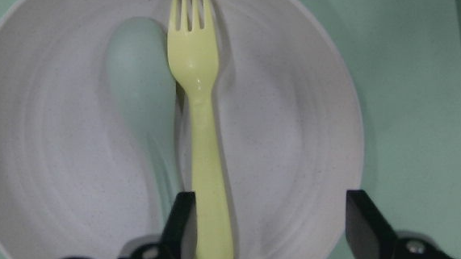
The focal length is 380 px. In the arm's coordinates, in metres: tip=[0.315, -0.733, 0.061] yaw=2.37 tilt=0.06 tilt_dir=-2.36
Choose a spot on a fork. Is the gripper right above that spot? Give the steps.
Fork: at (193, 55)
Going straight down, the gripper lands at: (264, 172)
Error right in the image ~ -0.035 m
Error up in the image ~ 0.068 m
Image right, in the arm's axes = (cos(yaw), sin(yaw)) = (cos(2.37), sin(2.37)) = (-0.717, 0.697)
Image up, in the arm's axes = (-sin(yaw), cos(yaw)) = (-0.697, -0.717)
Move = error right * image right + error up * image up = -0.035 * (-0.717, 0.697) + 0.068 * (-0.697, -0.717) = (-0.022, -0.073) m
Target = tip + move = (0.315, -0.733) + (-0.022, -0.073) = (0.293, -0.806) m
Length of the move = sqrt((-0.022)**2 + (-0.073)**2) = 0.076 m
Lined up (within 0.02 m)? 0.076 >= 0.02, so no
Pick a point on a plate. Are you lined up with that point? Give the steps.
Plate: at (67, 184)
Going straight down, the gripper lands at: (264, 172)
Error right in the image ~ -0.111 m
Error up in the image ~ -0.003 m
Image right, in the arm's axes = (cos(yaw), sin(yaw)) = (cos(2.37), sin(2.37)) = (-0.717, 0.697)
Image up, in the arm's axes = (-sin(yaw), cos(yaw)) = (-0.697, -0.717)
Move = error right * image right + error up * image up = -0.111 * (-0.717, 0.697) + (-0.003) * (-0.697, -0.717) = (0.082, -0.075) m
Target = tip + move = (0.315, -0.733) + (0.082, -0.075) = (0.397, -0.808) m
Length of the move = sqrt(0.082**2 + (-0.075)**2) = 0.111 m
Lined up (within 0.02 m)? 0.111 >= 0.02, so no
